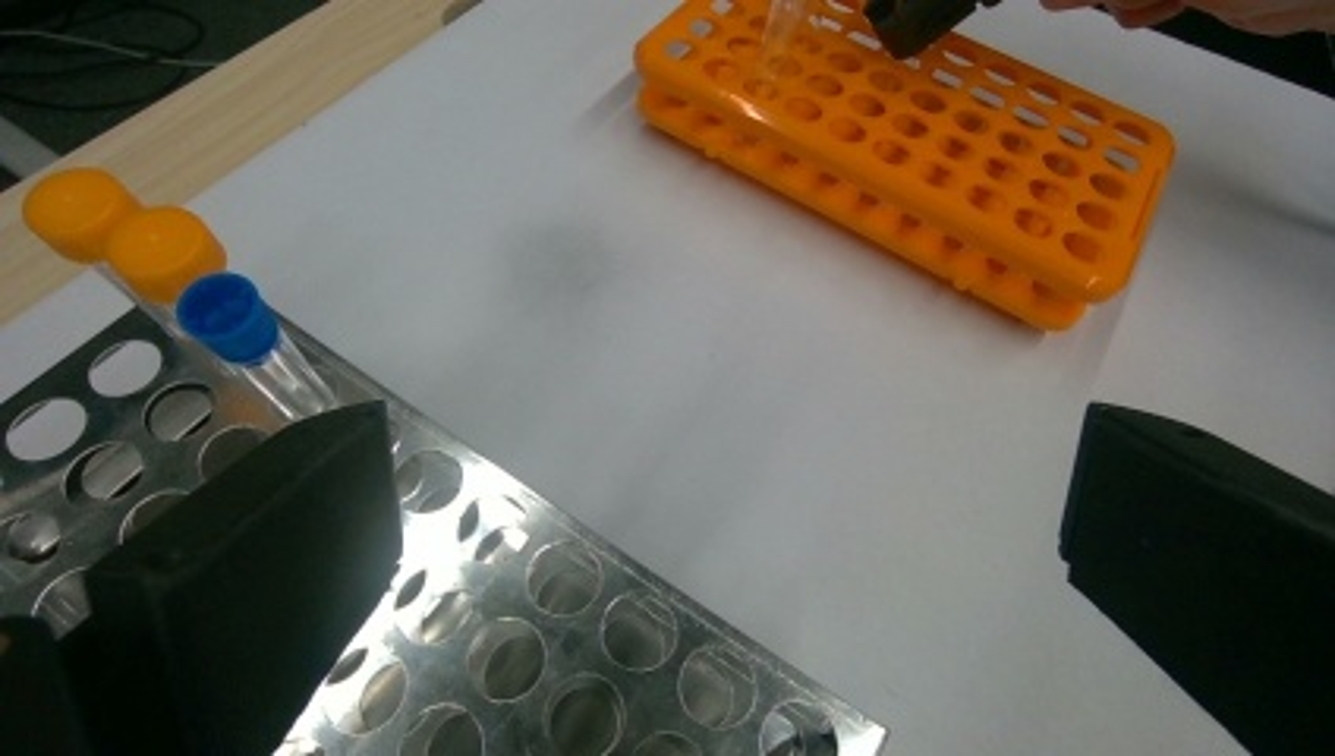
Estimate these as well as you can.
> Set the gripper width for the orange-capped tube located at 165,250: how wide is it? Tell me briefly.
It measures about 21 mm.
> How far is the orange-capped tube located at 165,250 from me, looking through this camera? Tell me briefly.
I'd say 152 mm.
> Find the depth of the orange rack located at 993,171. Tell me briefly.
Looks like 312 mm.
